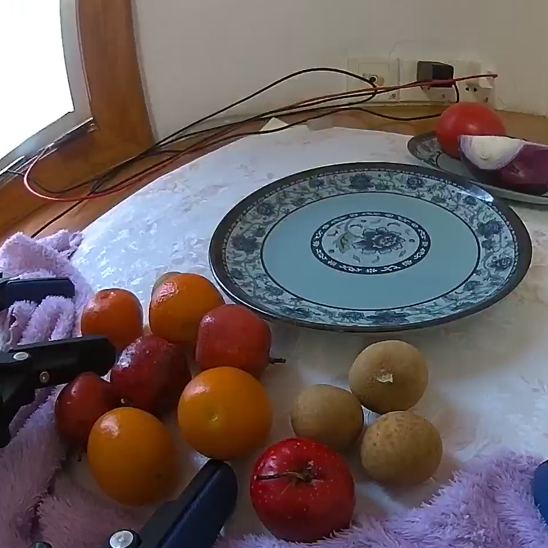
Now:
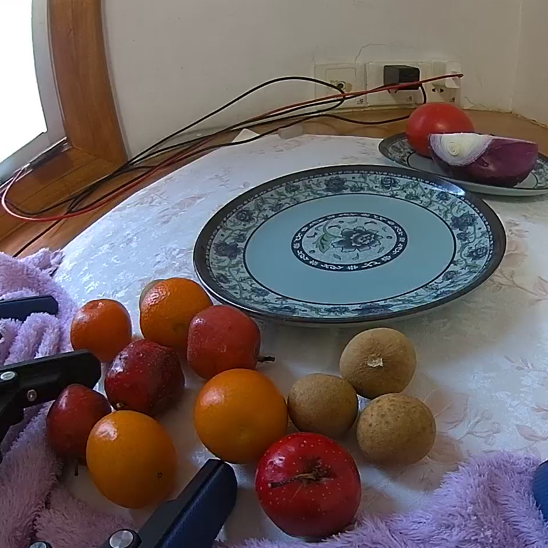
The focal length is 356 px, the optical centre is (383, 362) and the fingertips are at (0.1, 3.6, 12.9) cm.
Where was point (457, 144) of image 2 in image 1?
[488, 147]
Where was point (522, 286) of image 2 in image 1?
[545, 301]
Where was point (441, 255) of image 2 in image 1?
[464, 263]
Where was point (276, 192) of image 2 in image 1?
[299, 186]
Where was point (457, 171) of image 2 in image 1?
[486, 175]
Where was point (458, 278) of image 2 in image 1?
[479, 290]
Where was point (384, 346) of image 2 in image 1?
[395, 362]
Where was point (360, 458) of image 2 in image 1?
[360, 473]
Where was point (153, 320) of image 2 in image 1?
[161, 317]
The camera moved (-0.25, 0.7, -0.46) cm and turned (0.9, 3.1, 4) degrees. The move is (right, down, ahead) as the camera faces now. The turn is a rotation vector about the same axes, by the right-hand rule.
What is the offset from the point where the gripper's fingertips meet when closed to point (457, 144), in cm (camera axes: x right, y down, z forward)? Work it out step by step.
In image 1: (488, 147)
Lens distortion: too large to triangulate
Depth by eye: about 21.2 cm
Right of the camera: about 5.2 cm
Down from the camera: about -15.3 cm
From the fingertips = (right, down, depth) - fingertips = (5.2, -15.3, 21.2) - (0.1, 3.6, 12.9) = (5.1, -18.9, 8.3) cm
If I closed now, would that point be between the fingertips? no
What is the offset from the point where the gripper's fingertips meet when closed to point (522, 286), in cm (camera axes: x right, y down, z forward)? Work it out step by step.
In image 1: (545, 301)
Lens distortion: noticeable, but triangulation still works here
Corrected for the turn = (545, 301) rotated by (-0.9, -3.1, -4) degrees = (518, 298)
Parallax in y = 298 - 286 = 12 px
Pixels from centre = 298 - 362 = -64 px
Depth = (focal length * move down - pixels from centre * move ahead) / parallax = (356 * 0.7 - (-64) * (-0.46)) / 12 = (249.2 - 29.44) / 12 = 219.76 / 12 = 18.3 cm
Right of the camera: about 7.6 cm
Down from the camera: about -4.2 cm
From the fingertips = (right, down, depth) - fingertips = (7.6, -4.2, 18.3) - (0.1, 3.6, 12.9) = (7.5, -7.8, 5.4) cm
If I closed now, would that point be between the fingertips? no
